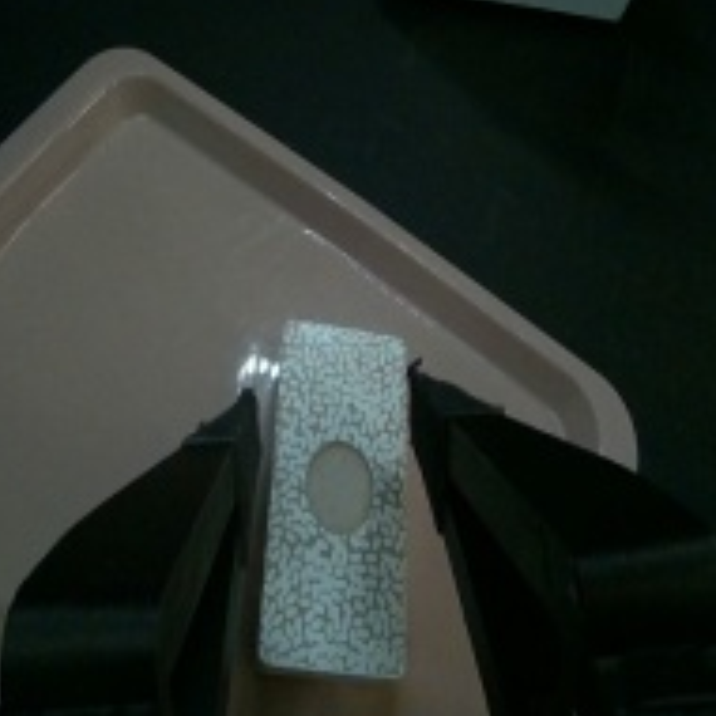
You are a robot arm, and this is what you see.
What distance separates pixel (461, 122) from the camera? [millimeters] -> Approximately 234 millimeters
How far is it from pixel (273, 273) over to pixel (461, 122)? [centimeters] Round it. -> Approximately 9 centimeters
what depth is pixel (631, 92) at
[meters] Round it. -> Approximately 0.25 meters
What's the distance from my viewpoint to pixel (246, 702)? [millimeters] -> Approximately 160 millimeters
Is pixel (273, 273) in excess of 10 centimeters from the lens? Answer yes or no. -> Yes
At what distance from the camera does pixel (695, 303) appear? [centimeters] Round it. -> Approximately 22 centimeters
